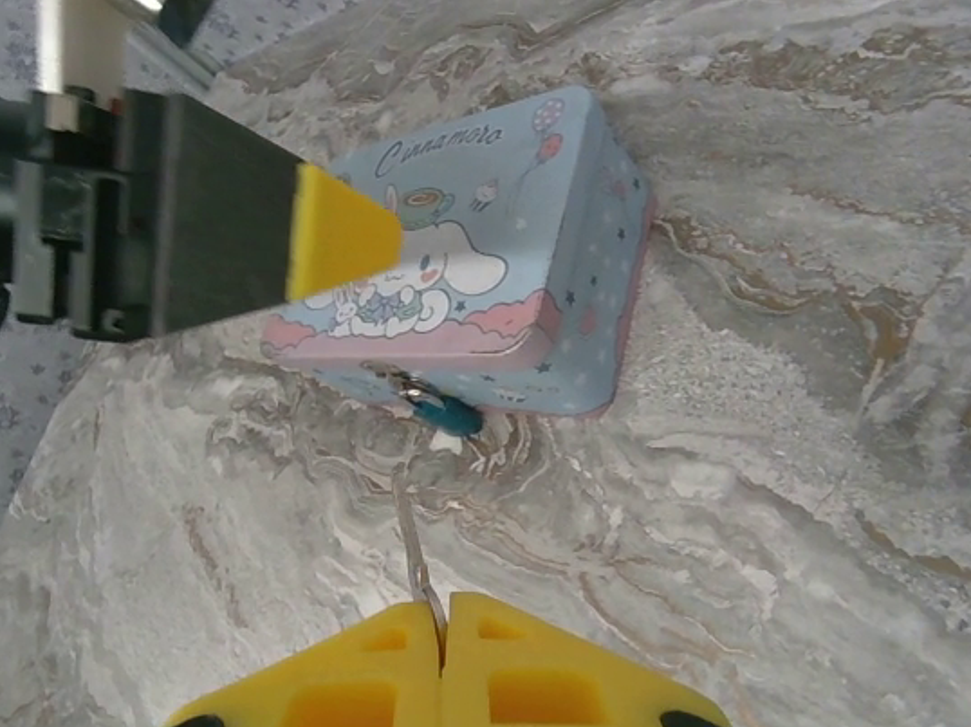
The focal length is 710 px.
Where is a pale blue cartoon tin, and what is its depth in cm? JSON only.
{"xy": [524, 206], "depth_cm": 28.7}
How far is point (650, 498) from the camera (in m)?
0.285
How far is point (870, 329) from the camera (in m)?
0.259
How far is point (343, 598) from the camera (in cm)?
36.5
